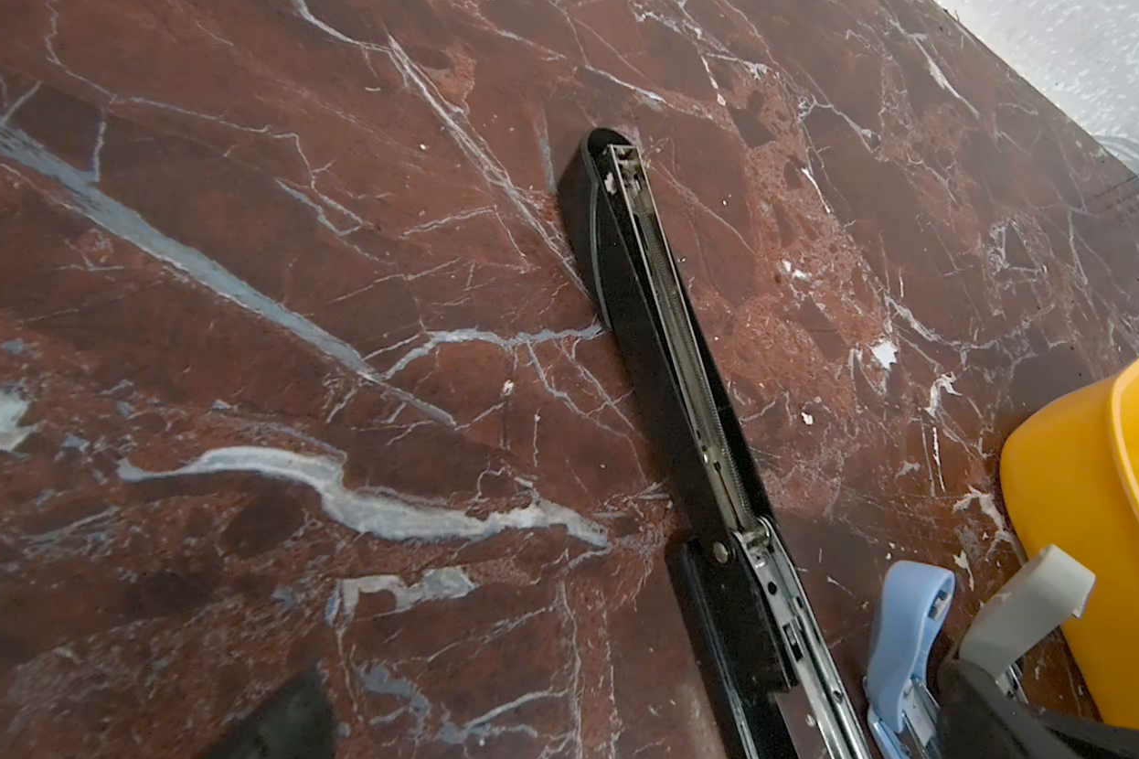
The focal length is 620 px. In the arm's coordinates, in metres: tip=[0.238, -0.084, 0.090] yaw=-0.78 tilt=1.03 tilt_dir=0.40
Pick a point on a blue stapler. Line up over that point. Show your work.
Blue stapler: at (920, 588)
Going straight down, the gripper lands at: (450, 697)
Gap right in the picture ≈ 0.142 m
Gap up in the picture ≈ 0.029 m
Picture right, in the arm's axes = (cos(yaw), sin(yaw)) = (cos(-0.78), sin(-0.78)) = (0.711, -0.703)
Picture up, in the arm's axes = (-sin(yaw), cos(yaw)) = (0.703, 0.711)
Move = gap right × picture right + gap up × picture up = 0.142 × (0.711, -0.703) + 0.029 × (0.703, 0.711) = (0.121, -0.079) m
Target = tip + move = (0.238, -0.084) + (0.121, -0.079) = (0.359, -0.163) m
Length of the move = √(0.121² + (-0.079)²) = 0.145 m
Lined up already (within 0.02 m)? 0.145 ≥ 0.02, so no
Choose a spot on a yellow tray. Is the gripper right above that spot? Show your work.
Yellow tray: at (1126, 485)
Going straight down, the gripper lands at: (450, 697)
Gap right in the picture ≈ 0.270 m
Gap up in the picture ≈ 0.073 m
Picture right, in the arm's axes = (cos(yaw), sin(yaw)) = (cos(-0.78), sin(-0.78)) = (0.711, -0.703)
Picture up, in the arm's axes = (-sin(yaw), cos(yaw)) = (0.703, 0.711)
Move = gap right × picture right + gap up × picture up = 0.270 × (0.711, -0.703) + 0.073 × (0.703, 0.711) = (0.243, -0.138) m
Target = tip + move = (0.238, -0.084) + (0.243, -0.138) = (0.481, -0.222) m
Length of the move = √(0.243² + (-0.138)²) = 0.279 m
Lined up (within 0.02 m)? 0.279 ≥ 0.02, so no
